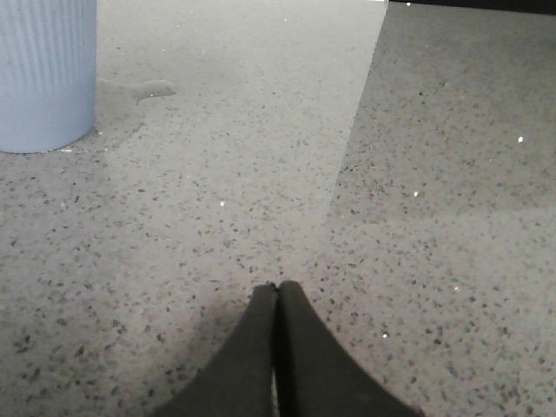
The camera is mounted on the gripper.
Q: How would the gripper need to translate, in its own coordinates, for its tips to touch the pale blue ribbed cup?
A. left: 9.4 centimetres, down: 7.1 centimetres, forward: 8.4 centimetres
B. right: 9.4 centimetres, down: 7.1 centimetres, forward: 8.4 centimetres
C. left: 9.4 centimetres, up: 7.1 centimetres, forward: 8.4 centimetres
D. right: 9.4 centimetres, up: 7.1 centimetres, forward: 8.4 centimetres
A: C
